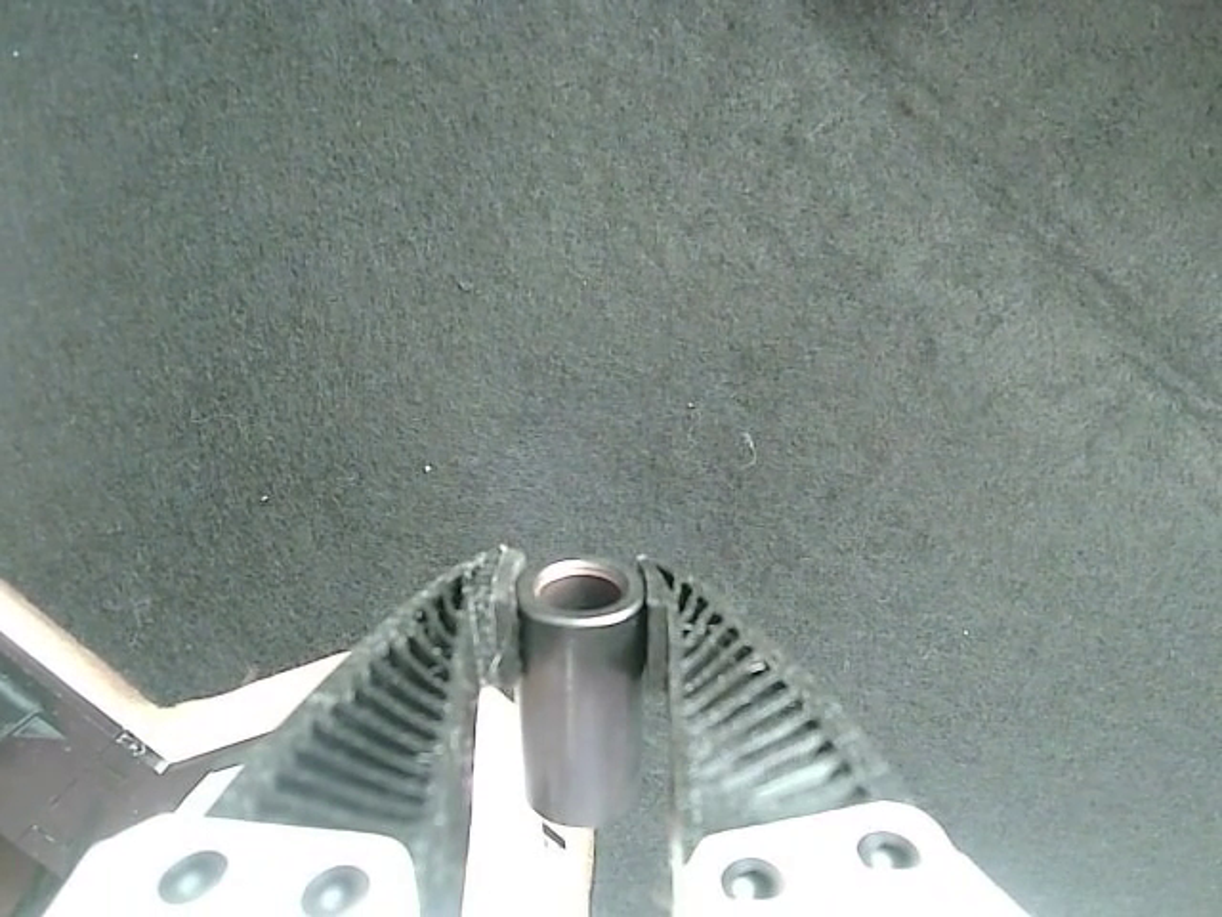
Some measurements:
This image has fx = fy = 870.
The dark sleeve at (579, 707): how wide?

The real width of the dark sleeve at (579, 707) is roughly 0.7 in.

Length of the dark sleeve at (579, 707) (longest side)?

A ruler laid along the dark sleeve at (579, 707) would read about 1.6 in.

